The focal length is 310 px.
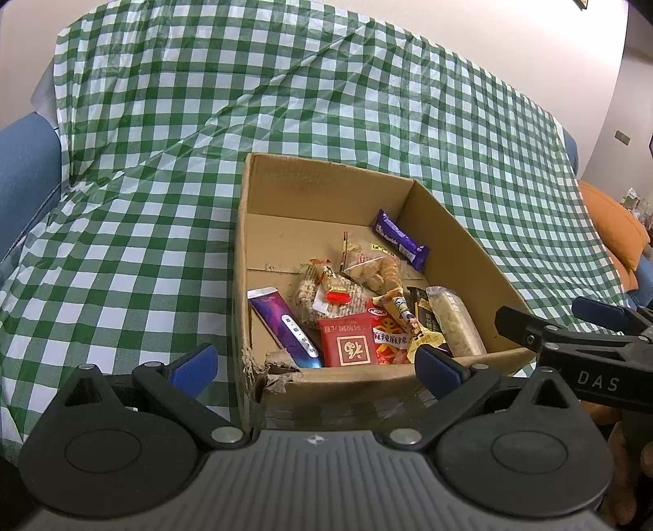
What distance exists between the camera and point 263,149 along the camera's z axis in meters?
0.577

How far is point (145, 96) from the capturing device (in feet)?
1.558

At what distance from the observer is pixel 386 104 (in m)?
0.639

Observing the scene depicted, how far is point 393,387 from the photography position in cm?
18.0

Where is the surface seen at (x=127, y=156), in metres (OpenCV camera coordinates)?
(-0.401, -0.247, 0.512)

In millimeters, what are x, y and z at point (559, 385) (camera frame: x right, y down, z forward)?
(75, 35, 67)

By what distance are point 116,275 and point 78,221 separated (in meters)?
0.162

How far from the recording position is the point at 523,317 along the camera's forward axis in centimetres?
14.6

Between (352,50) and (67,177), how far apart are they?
0.679 meters

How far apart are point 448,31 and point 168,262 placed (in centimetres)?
104.2

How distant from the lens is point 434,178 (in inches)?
26.92

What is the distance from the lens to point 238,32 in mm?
482

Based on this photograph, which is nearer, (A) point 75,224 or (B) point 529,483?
(B) point 529,483

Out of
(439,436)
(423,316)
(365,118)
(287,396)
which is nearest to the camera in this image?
(439,436)

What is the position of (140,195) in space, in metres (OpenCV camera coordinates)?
(-0.319, -0.141, 0.466)

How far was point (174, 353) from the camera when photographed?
0.937 ft

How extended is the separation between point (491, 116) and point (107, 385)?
3.390 ft

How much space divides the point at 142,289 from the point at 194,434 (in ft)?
1.106

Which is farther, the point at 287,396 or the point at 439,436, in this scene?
the point at 287,396

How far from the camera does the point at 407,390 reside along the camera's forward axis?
0.188 metres

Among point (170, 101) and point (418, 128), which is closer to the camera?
point (170, 101)

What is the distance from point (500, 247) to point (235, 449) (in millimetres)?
796

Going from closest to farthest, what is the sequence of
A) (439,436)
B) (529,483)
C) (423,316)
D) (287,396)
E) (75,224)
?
1. (529,483)
2. (439,436)
3. (287,396)
4. (423,316)
5. (75,224)
